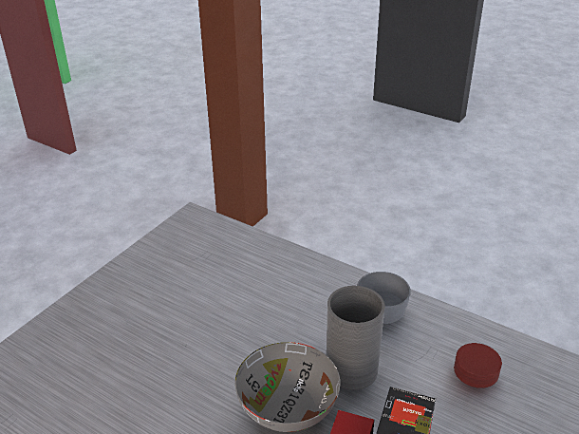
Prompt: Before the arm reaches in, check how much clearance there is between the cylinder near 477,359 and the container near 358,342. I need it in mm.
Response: 83

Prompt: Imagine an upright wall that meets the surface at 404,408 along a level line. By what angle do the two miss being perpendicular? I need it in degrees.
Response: 0

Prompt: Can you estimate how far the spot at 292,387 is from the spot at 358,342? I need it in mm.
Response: 97

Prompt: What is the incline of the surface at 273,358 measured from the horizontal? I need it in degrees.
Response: 63

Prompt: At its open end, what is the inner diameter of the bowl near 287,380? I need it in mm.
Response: 104

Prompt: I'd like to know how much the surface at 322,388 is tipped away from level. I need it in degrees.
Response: 49

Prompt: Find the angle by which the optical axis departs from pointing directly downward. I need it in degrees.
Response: 54

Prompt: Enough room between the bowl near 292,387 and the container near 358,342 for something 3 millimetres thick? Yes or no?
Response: Yes.

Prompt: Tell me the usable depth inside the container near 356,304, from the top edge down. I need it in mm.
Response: 91

